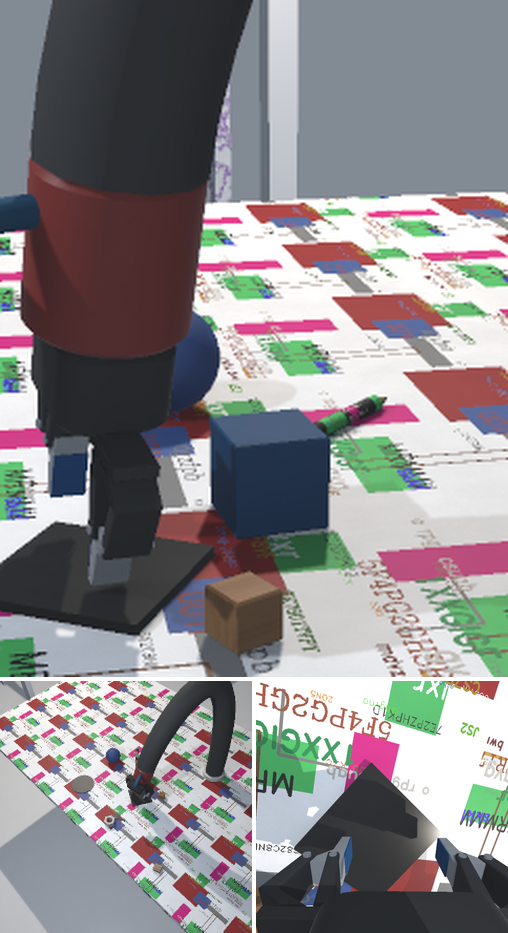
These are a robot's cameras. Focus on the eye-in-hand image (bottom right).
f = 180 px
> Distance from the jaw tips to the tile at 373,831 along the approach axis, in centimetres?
The tile at 373,831 is 0.9 centimetres ahead.
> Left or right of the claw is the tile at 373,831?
From what I can see, left.
